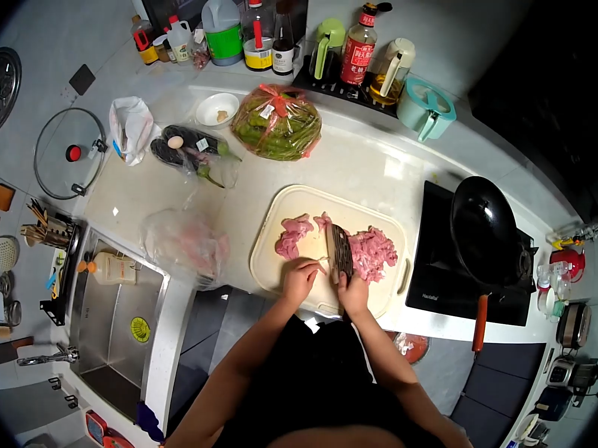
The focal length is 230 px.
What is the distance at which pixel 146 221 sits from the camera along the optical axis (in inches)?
24.33

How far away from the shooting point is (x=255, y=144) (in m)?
0.645

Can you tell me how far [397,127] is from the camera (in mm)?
637

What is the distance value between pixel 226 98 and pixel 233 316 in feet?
3.962

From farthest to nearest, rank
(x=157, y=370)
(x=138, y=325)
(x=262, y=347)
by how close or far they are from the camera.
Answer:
1. (x=138, y=325)
2. (x=157, y=370)
3. (x=262, y=347)

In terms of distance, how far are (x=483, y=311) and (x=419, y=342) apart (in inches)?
33.45

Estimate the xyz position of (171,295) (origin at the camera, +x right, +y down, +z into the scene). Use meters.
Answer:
(-0.382, 0.214, 0.588)

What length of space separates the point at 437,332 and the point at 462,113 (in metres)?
0.700

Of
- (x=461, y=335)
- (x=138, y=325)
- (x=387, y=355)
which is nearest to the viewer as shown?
(x=387, y=355)

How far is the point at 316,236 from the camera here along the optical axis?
62.5 cm

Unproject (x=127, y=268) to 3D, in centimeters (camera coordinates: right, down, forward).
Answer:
(-70.3, 18.0, 73.8)

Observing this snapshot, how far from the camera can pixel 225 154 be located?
2.177 feet

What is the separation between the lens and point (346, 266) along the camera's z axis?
543mm

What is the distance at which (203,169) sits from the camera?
2.134 feet

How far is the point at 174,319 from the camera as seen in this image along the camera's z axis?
1.884ft

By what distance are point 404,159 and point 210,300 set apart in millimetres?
1414

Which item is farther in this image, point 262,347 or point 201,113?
point 201,113

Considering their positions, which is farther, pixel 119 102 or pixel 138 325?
pixel 138 325

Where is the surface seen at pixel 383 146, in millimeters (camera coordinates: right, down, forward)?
(299, -276, 746)

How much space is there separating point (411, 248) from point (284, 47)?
0.718m

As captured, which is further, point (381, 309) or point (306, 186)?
point (306, 186)

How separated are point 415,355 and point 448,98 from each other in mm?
1320

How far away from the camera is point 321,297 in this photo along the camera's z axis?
0.589 meters
